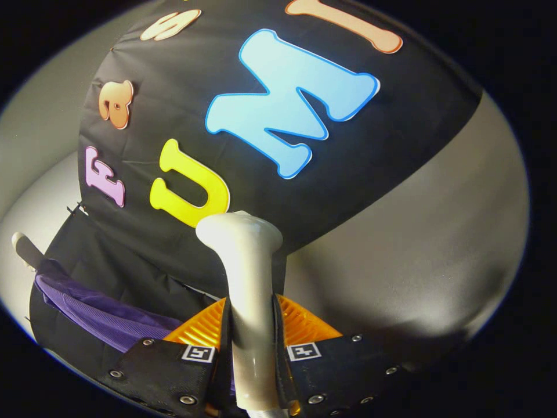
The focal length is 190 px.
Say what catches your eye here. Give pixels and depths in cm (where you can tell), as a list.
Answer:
- garment steamer [244, 261]: 14.0 cm
- black cloth wall [395, 116]
- pale hanger [22, 244]
- purple garment [105, 316]

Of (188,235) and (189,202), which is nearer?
(189,202)

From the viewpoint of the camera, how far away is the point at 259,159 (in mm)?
484

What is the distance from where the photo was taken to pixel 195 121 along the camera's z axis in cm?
44.4

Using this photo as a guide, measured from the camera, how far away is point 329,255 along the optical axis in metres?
0.227

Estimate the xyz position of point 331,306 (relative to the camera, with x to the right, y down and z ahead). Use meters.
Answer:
(0.062, 0.121, 0.178)

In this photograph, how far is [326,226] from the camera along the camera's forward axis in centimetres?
54.4

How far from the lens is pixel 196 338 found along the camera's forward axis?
0.235 feet

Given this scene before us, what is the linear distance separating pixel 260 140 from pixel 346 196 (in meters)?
0.273

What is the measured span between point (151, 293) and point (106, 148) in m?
0.883

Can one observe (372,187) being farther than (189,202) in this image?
No

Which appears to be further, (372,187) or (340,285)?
(372,187)

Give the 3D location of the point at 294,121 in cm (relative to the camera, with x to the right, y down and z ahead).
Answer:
(4.4, -23.2, 39.7)

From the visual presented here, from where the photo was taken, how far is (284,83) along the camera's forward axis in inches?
13.35

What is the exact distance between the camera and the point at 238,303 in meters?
0.116

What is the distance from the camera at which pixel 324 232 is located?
55.8cm

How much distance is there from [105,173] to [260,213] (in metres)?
0.777

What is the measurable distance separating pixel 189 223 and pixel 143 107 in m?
0.528
